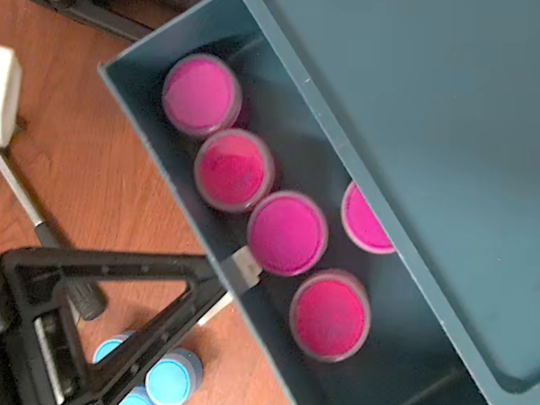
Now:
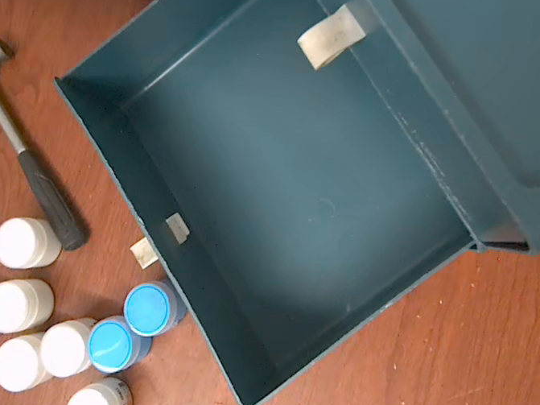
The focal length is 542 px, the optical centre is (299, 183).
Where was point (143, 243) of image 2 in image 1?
hidden
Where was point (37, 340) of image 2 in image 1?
out of view
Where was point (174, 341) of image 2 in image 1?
out of view
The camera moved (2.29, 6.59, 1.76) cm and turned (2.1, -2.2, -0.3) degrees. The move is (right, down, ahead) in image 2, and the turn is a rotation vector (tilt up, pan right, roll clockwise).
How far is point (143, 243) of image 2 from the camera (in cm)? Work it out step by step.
Match in image 1: hidden, so can't triangulate
Depth by eye ≈ 36.7 cm
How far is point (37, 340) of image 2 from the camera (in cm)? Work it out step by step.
Match in image 1: out of view, so can't triangulate
Depth by eye ≈ 38.0 cm
